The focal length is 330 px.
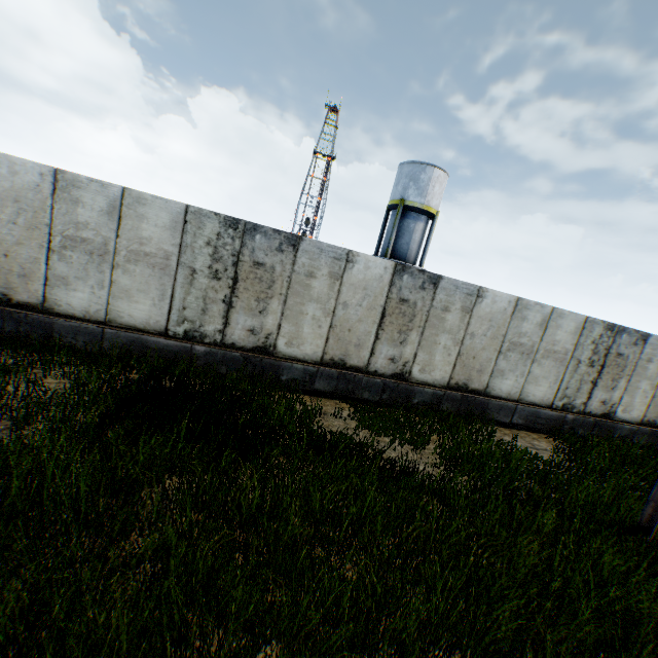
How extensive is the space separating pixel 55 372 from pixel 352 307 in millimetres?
6308

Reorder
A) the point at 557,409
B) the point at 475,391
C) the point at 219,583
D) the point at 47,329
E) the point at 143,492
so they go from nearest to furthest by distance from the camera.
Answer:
the point at 219,583 → the point at 143,492 → the point at 47,329 → the point at 475,391 → the point at 557,409

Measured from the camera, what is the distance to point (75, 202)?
21.6ft

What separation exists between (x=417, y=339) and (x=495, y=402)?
3211mm

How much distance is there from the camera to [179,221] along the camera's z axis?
7.02 m

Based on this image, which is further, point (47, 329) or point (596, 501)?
point (47, 329)

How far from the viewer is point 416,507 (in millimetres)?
4652

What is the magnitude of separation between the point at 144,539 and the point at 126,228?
608cm

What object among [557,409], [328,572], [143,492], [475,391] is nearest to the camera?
[328,572]

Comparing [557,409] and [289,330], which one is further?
[557,409]

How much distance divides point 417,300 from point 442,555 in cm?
576

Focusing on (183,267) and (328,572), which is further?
(183,267)

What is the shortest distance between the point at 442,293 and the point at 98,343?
8219mm

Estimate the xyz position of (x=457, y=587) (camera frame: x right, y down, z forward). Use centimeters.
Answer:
(129, 261, 332)

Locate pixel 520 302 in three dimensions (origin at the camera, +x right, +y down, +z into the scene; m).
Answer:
(5.25, -0.72, 9.02)

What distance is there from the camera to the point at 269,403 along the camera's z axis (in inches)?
278

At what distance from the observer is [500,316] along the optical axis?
899 cm

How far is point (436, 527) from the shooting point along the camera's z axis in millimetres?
4508

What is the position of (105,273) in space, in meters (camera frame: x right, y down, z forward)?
(-4.75, -1.17, 6.99)

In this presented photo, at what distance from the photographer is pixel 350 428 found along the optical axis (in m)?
7.29

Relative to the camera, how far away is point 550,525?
4742 millimetres

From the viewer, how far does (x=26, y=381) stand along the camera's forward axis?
5.32 metres

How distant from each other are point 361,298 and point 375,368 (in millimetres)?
1912
